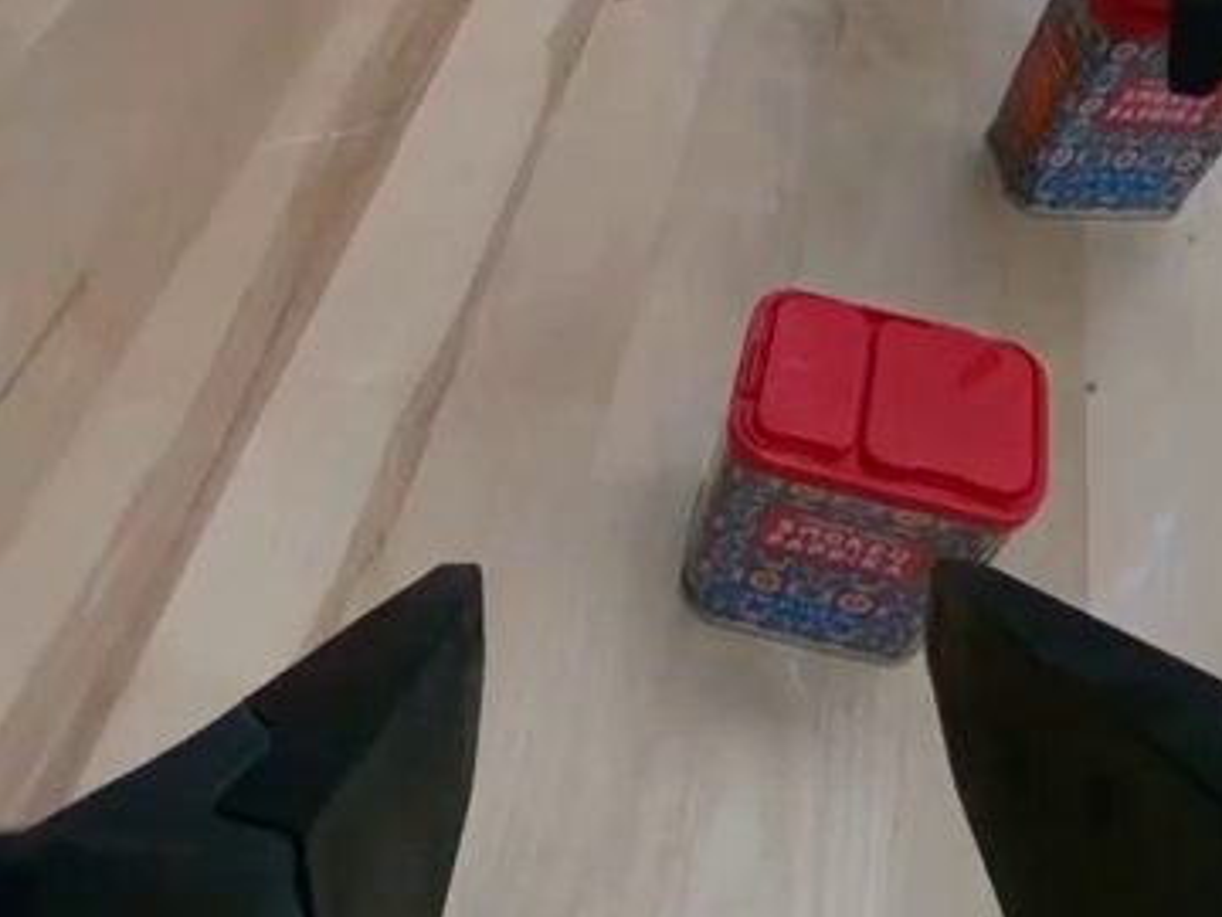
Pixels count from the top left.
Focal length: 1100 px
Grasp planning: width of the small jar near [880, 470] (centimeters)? about 6.1 cm
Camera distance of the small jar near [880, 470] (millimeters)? about 221 mm
